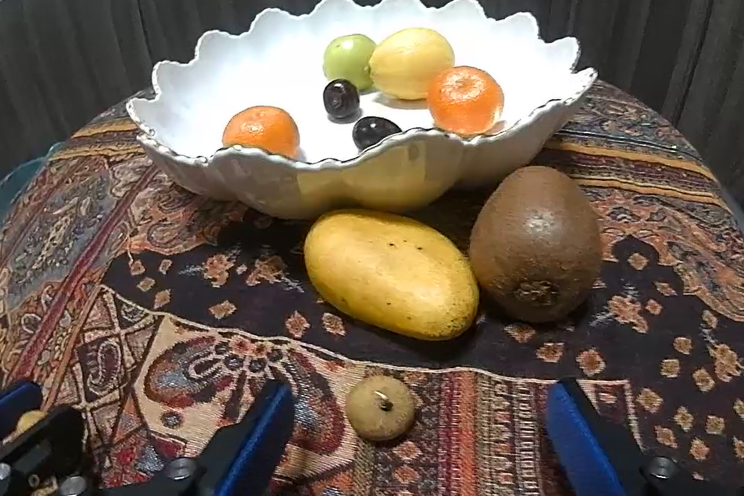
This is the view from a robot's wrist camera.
Prompt: To get the yellow mango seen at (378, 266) to the green fruit seen at (348, 55), which way does it have to go in the frame: down or up?
A: down
B: up
Response: B: up

Prompt: To reach the brown kiwi, does the yellow mango need to go left or right, judging by the image?
A: left
B: right
Response: B: right

Prompt: In image coordinates, is the brown kiwi located right or left of the green fruit seen at (348, 55)?
A: right
B: left
Response: A: right

Prompt: In the image, should the yellow mango move up or down to reach the white scalloped bowl seen at (270, 63)?
A: up
B: down
Response: A: up

Prompt: The white scalloped bowl seen at (270, 63) stays put; if you carried the brown kiwi there, would you move it right or left across the image?
A: right
B: left
Response: B: left

Prompt: Is the yellow mango under 3.7 inches across?
A: No
B: Yes
Response: B: Yes

